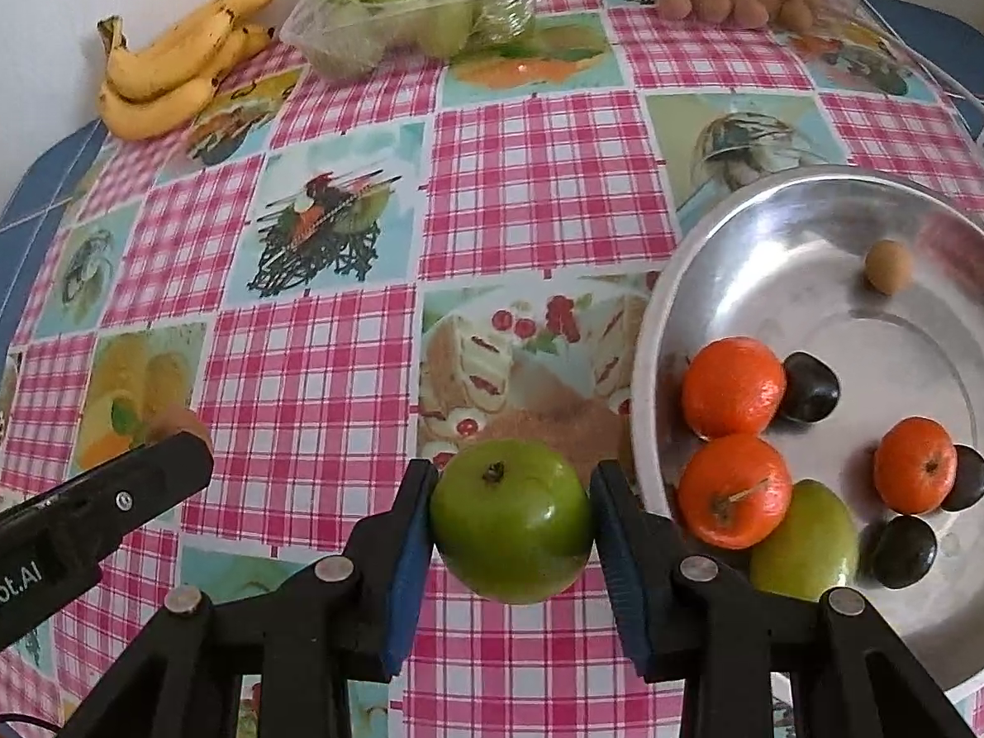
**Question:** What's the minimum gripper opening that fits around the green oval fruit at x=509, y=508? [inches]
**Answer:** roughly 1.3 inches

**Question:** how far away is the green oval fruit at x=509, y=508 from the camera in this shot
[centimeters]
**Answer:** roughly 9.1 centimeters

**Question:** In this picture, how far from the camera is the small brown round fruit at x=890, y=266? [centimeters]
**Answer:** roughly 17.6 centimeters

